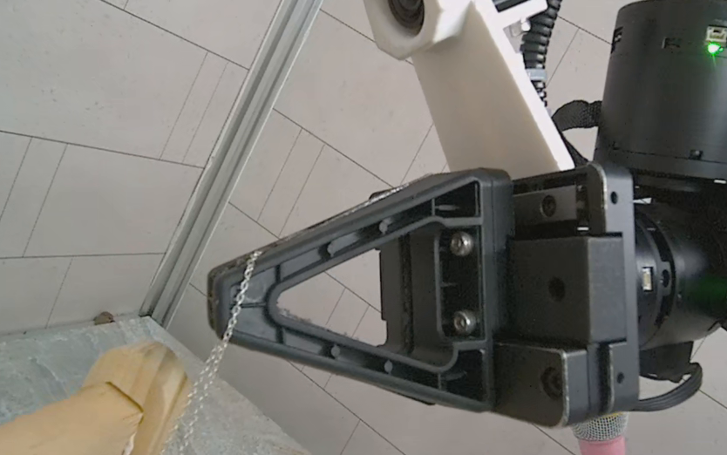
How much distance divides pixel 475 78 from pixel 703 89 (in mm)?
95

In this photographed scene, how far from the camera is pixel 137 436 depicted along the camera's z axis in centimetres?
16.1

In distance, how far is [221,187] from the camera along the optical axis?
0.770m

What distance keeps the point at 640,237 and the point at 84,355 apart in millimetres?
585

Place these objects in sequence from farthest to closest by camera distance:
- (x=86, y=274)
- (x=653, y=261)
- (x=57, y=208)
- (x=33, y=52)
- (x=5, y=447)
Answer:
(x=86, y=274)
(x=57, y=208)
(x=33, y=52)
(x=653, y=261)
(x=5, y=447)

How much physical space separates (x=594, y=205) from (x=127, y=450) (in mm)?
144

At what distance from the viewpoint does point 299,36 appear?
72.8 cm

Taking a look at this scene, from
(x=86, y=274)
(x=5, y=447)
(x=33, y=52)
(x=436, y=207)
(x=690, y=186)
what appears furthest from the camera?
(x=86, y=274)

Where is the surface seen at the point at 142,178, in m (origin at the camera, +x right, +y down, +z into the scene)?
(-0.244, -0.050, 0.676)

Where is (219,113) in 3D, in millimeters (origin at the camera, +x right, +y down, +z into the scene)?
(-172, -127, 725)

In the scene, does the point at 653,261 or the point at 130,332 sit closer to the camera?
the point at 653,261

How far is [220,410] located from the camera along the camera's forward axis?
660 millimetres

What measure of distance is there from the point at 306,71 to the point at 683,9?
0.561 metres

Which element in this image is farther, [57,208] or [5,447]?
[57,208]

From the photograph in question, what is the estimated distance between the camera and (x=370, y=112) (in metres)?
0.704

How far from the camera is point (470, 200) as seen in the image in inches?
7.11

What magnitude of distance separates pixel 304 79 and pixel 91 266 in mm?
317

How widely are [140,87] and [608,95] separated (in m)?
0.496

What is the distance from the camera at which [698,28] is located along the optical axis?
0.215 meters

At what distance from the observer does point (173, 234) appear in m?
0.774

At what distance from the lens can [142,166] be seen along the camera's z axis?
66.8cm

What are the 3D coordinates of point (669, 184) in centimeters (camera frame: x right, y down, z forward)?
(12.8, -1.6, 23.4)

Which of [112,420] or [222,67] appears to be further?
[222,67]
